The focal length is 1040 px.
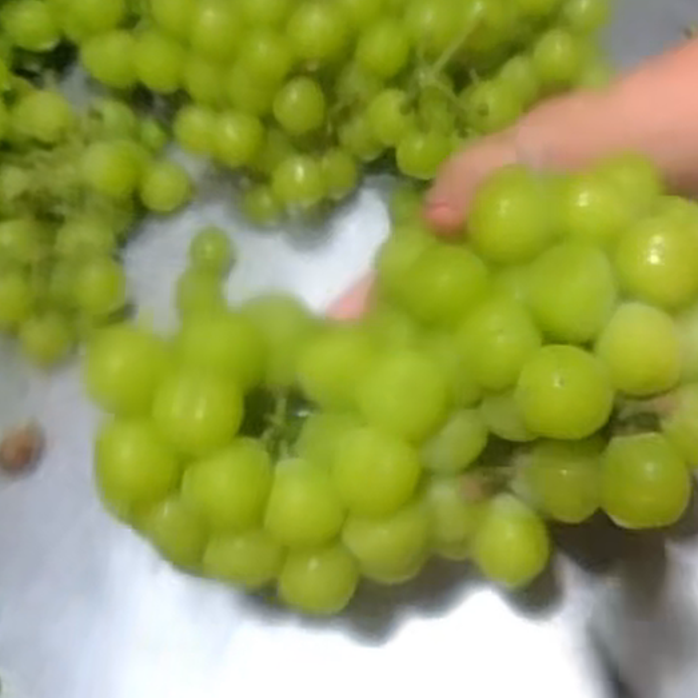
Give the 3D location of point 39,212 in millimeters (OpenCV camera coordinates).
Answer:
(-151, -69, 528)

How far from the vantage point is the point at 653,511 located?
32.1 cm

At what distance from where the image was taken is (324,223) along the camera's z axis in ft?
1.71

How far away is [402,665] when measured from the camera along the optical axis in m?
0.49

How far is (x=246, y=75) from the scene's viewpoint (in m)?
0.49

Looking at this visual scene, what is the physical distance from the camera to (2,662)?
46.9 centimetres

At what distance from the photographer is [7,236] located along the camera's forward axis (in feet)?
1.70

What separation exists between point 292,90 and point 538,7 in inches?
4.90

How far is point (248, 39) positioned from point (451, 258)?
21.6 cm

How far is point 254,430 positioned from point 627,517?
12.4cm

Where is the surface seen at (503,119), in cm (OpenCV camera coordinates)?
(7.2, -10.7, 47.2)

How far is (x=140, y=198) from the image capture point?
541 millimetres

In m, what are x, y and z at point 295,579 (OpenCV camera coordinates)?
(-0.016, 0.072, 0.342)

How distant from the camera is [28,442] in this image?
1.576ft

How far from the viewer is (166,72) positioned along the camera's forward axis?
548 millimetres
